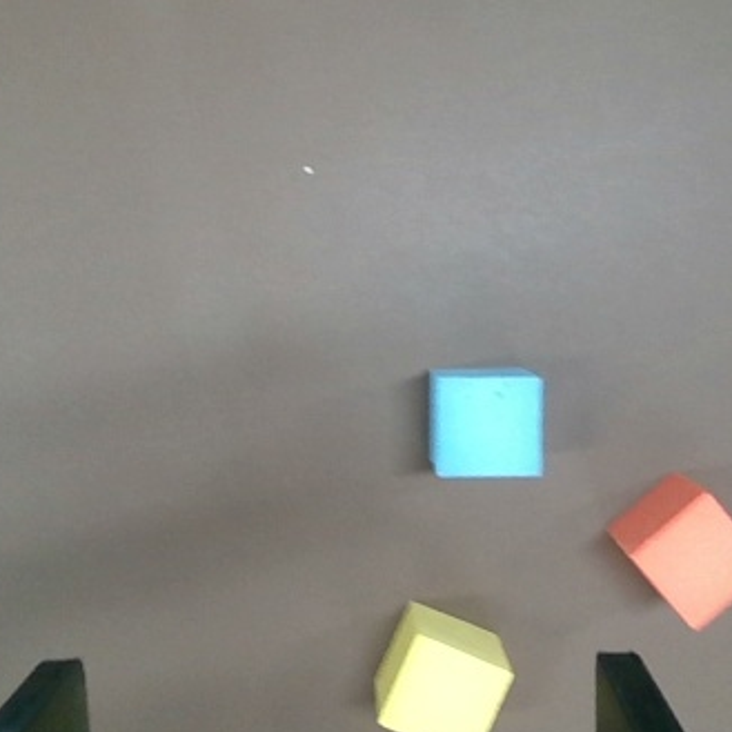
> How far forward is the yellow block at pixel 446,670, measured from the fingertips along where the gripper points?
33.0 cm
> How far forward is the orange cube at pixel 677,532, measured from the fingertips along where the gripper points?
34.8 cm
> How far forward is the blue block at pixel 486,410, measured from the fingertips along where the gripper points?
34.0 cm
> does the tool need to go right to center on the yellow block at pixel 446,670
Yes or no?
yes
> Left of the end effector or right of it, where's the orange cube at pixel 677,532?
right
> For alignment with the blue block at pixel 486,410, would you move the gripper left or right?
right
